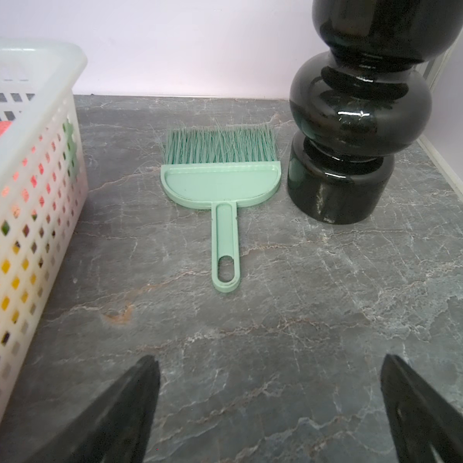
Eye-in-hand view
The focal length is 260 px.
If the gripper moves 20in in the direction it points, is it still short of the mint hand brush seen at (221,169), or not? Nope.
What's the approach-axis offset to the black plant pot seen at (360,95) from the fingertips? 0.121m.
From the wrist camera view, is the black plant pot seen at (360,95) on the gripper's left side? Nope.
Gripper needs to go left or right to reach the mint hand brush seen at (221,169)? Left.
